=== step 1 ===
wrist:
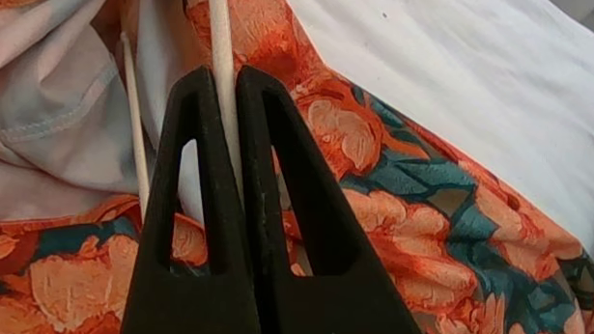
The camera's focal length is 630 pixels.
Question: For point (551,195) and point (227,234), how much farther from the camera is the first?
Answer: 42.2 centimeters

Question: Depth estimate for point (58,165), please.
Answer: 27.8 centimeters

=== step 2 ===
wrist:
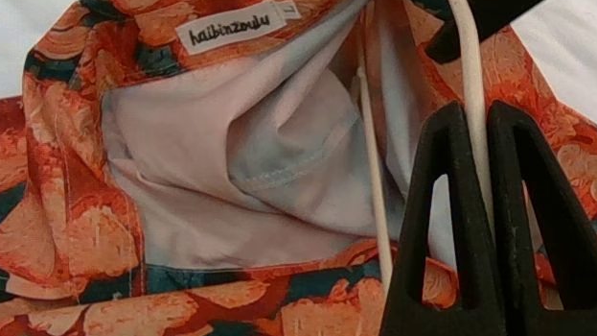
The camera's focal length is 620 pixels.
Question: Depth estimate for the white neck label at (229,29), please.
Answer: 28.8 centimeters

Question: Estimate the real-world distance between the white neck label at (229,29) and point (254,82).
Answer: 2.6 centimeters

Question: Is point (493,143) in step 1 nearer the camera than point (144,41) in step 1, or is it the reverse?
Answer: Point (144,41) in step 1

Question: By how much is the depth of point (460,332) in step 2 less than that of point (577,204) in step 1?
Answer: 44.7 centimeters

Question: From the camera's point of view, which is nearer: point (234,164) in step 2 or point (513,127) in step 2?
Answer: Point (513,127) in step 2

